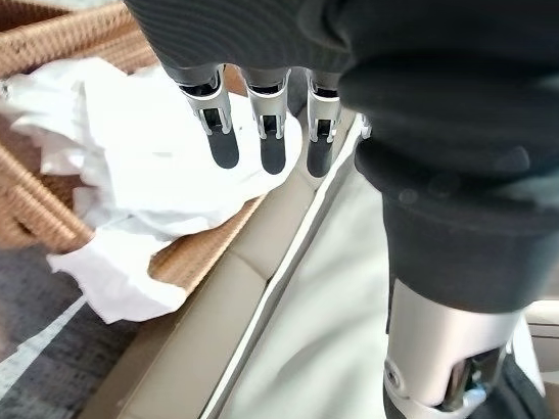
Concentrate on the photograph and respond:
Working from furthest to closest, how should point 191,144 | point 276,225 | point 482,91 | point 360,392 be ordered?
point 276,225 > point 191,144 > point 360,392 > point 482,91

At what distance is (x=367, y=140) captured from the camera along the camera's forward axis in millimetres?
62

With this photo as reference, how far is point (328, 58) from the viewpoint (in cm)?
7.0

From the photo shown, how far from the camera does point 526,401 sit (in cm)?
36.1

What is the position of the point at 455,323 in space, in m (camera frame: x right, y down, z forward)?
(0.035, 0.023, 0.060)

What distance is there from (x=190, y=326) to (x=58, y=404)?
24.7 centimetres

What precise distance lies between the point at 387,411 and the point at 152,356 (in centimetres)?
33.8

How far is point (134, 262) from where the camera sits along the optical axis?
16.15 inches

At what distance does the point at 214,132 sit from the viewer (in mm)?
154

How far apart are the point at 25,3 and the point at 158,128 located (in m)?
0.203

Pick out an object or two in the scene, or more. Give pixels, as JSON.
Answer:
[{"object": "floor", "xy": [36, 315]}]

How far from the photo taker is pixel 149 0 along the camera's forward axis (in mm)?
72

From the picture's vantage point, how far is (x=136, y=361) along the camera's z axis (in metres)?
0.364

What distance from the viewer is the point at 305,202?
1.857 feet

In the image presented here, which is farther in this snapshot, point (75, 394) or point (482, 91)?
point (75, 394)

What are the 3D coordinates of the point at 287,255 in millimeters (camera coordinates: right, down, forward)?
(17, 72, 496)

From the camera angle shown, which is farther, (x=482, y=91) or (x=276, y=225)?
(x=276, y=225)

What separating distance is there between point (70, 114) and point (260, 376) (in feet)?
1.144
